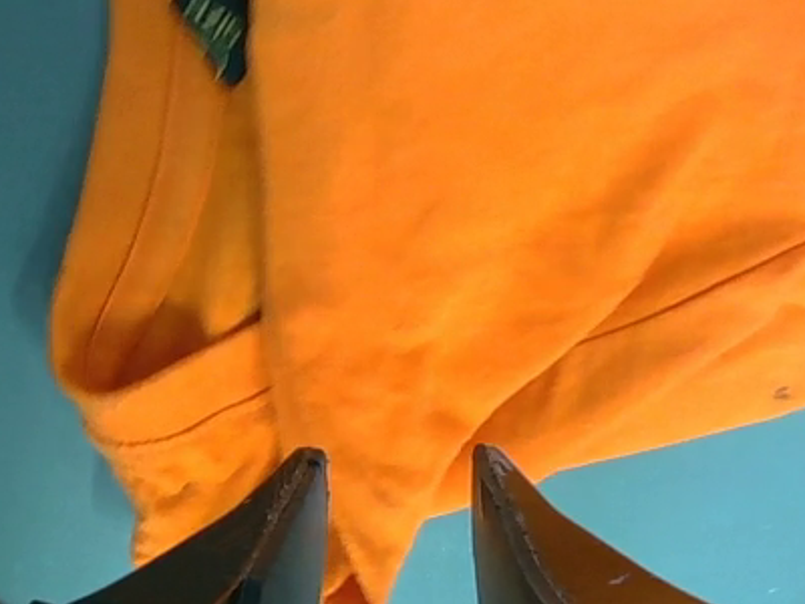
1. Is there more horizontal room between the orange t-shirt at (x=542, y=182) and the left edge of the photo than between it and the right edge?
Yes
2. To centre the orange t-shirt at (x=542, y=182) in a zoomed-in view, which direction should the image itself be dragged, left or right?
Left
